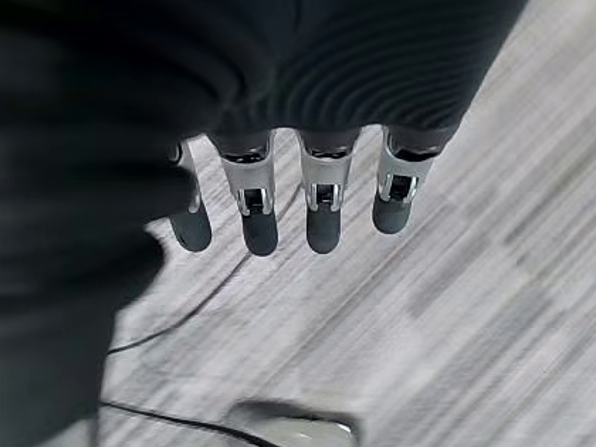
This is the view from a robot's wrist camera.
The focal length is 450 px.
depth from camera for the point at (354, 97)
Give it in inches. Roughly is fine.
=> 3
Which object lies further away from the lens, the point at (358, 257) or the point at (91, 358)?
=> point at (358, 257)
Which has the lower depth value, the point at (400, 97) or the point at (402, 2)?
=> point at (402, 2)
Find out if the point at (304, 331) is farther than 50 inches from the camera
=> Nope.
Range to the point at (335, 23) (inches)? Roughly is fine.
=> 3
Can you estimate how far the point at (358, 257) is from the point at (335, 23) (inches)? Roughly is fine.
=> 21
